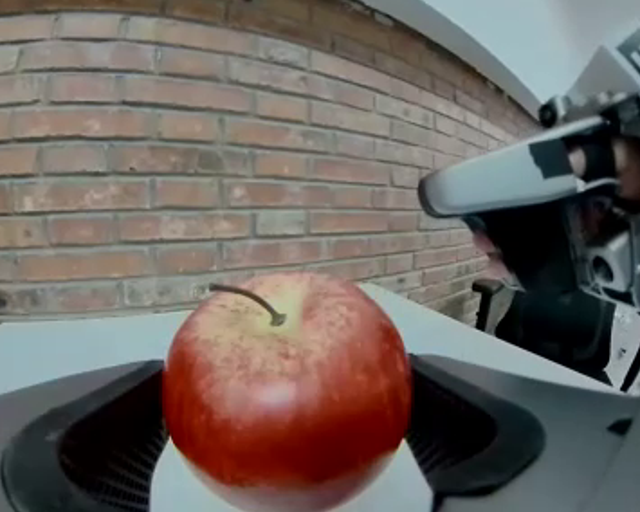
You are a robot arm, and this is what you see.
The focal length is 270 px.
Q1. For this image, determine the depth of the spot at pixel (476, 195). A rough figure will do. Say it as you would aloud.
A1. twelve centimetres

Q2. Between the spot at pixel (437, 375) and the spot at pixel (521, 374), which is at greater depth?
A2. the spot at pixel (521, 374)

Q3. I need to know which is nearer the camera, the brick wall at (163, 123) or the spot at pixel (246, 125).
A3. the brick wall at (163, 123)

